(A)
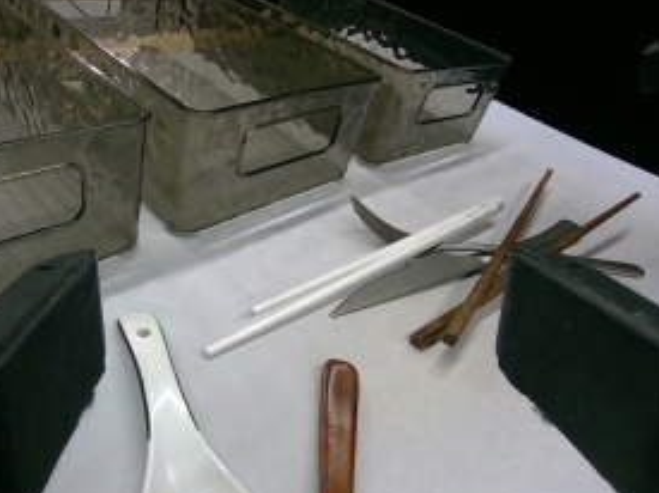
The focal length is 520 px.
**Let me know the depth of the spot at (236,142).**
265 millimeters

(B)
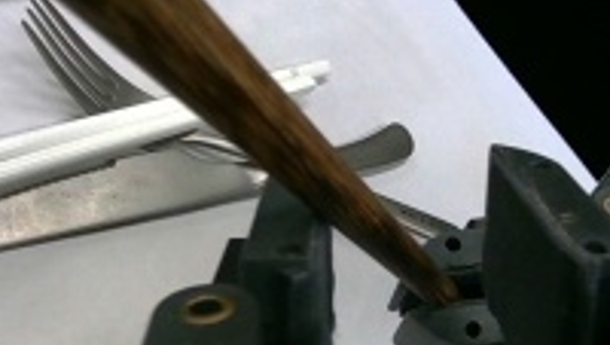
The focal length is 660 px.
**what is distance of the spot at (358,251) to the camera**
261 millimeters

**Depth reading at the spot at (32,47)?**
210 millimeters

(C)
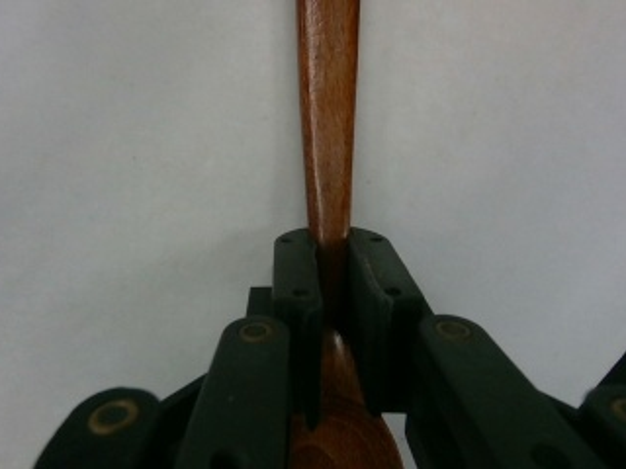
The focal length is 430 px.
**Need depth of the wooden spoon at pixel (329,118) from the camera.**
86 millimeters

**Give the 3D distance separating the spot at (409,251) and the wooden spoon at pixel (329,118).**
46 millimeters

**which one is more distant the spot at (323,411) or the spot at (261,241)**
the spot at (261,241)

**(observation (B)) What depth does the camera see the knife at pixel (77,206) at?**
191 millimeters

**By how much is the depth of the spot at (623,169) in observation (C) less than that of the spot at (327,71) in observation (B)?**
188 millimeters

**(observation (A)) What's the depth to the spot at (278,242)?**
302 millimeters

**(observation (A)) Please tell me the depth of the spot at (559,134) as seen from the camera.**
565 millimeters

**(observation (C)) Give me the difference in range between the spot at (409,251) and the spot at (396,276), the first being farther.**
37 millimeters

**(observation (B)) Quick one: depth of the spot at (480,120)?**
402 millimeters

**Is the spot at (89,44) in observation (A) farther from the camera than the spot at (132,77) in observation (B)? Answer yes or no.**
yes

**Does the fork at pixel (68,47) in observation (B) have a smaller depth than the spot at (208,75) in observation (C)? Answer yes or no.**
no

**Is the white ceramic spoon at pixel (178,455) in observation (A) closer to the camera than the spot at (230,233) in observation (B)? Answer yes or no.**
yes

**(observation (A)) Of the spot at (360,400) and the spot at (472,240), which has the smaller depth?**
the spot at (360,400)

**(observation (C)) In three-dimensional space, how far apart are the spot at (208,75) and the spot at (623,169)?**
116 millimeters

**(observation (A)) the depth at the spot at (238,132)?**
262 millimeters

